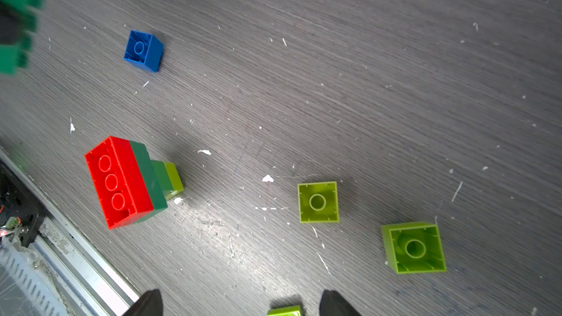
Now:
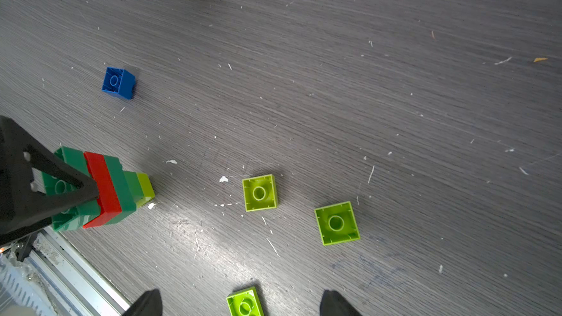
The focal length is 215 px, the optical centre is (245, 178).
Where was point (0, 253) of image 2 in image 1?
[2, 235]
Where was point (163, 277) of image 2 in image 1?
[189, 281]
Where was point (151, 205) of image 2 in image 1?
[178, 199]
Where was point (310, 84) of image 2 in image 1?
[387, 73]
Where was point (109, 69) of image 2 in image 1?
[133, 33]
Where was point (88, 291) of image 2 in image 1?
[101, 286]
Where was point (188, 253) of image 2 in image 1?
[220, 258]
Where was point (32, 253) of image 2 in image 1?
[38, 238]
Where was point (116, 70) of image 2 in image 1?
[142, 35]
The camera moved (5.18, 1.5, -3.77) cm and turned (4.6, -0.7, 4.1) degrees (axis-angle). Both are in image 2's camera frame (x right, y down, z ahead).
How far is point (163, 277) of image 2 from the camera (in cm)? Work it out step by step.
Match in image 1: (189, 281)
Lens distortion: small, but non-square pixels can throw off triangulation
Depth ≈ 27.0 cm
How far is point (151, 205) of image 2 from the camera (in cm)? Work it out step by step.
Match in image 1: (178, 199)
Lens distortion: small
Corrected for the turn = (178, 199) rotated by (-4.6, 0.7, -4.1) degrees = (182, 221)
Disparity in x = 182 - 151 = 31 px
Pixels from centre = 182 - 245 = -63 px
Depth = (focal length * move right - pixels from centre * move ahead) / disparity = (215 * 5.18 - (-63) * (-3.77)) / 31 = (1113.7 - 237.51) / 31 = 876.19 / 31 = 28.3 cm
